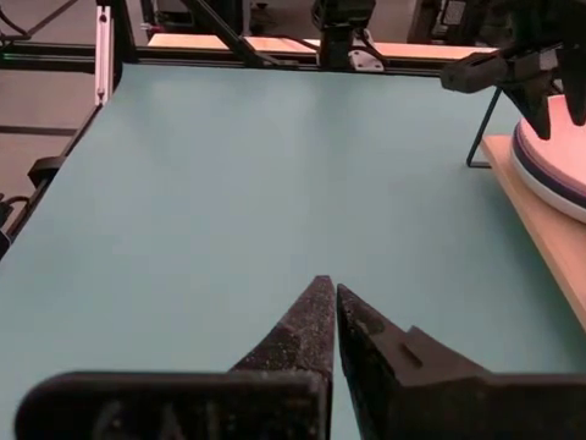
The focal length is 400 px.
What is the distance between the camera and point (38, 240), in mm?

388 millimetres.

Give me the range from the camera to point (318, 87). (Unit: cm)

63.4 centimetres.

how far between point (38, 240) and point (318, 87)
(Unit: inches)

17.6 inches.

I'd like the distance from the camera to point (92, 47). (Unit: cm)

67.8 centimetres.

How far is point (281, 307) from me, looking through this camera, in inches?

13.9 inches.

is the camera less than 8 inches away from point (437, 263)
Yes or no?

No.

